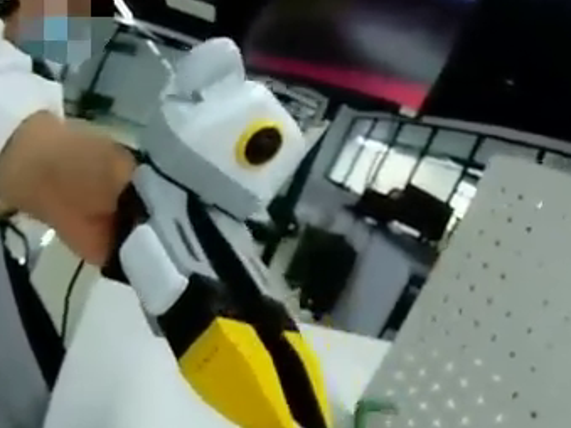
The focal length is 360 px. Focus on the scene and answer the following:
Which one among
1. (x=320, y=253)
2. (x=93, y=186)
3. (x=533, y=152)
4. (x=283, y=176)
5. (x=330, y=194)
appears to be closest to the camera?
(x=93, y=186)

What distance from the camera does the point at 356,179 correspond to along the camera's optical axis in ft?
16.988

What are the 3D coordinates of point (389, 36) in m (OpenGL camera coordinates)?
(0.191, 0.376, -0.652)

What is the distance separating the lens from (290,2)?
855 mm

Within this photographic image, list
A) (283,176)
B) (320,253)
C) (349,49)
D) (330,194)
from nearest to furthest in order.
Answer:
1. (283,176)
2. (349,49)
3. (320,253)
4. (330,194)

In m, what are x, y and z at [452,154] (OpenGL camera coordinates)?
(2.246, 0.903, -4.527)

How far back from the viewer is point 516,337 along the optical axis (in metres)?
0.241

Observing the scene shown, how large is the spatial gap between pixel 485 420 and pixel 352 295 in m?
2.304

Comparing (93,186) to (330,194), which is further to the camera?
(330,194)

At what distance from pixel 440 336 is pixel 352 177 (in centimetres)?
498.6

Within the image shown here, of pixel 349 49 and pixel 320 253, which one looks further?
pixel 320 253

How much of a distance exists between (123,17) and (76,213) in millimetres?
5921

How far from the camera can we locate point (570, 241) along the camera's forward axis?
0.225 metres

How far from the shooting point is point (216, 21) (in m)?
4.681

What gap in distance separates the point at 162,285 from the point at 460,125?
5176mm

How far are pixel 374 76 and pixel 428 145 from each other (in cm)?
475.0

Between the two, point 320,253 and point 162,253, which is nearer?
point 162,253

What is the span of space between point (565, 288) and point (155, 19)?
5.902 meters

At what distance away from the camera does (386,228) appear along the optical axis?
2.759 metres

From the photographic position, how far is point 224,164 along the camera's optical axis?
177 millimetres

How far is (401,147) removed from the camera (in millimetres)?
5173

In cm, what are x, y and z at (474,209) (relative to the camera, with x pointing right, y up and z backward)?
(19.7, 1.0, -34.1)

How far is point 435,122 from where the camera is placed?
4.879 meters
